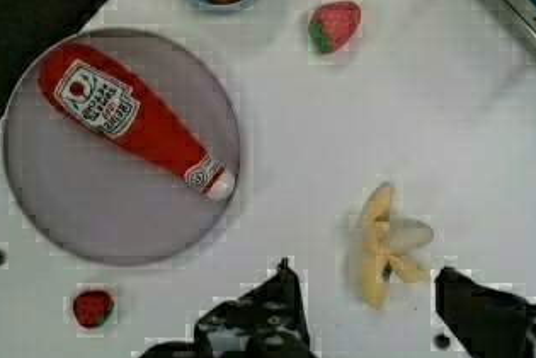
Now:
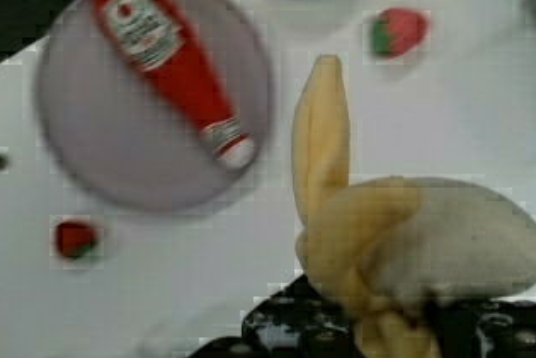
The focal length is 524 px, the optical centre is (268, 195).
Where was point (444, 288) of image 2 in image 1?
moved
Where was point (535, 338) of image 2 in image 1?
on the gripper
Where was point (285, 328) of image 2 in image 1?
on the gripper
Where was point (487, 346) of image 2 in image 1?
on the gripper
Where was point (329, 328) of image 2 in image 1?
on the gripper
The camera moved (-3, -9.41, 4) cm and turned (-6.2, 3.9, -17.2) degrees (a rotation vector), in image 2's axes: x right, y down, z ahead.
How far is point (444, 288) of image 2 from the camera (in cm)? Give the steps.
In image 1: it moved, so can't triangulate
Estimated depth ≈ 13.8 cm
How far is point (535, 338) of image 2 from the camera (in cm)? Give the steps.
In image 1: it moves with the camera, so can't triangulate
Estimated depth ≈ 11.2 cm
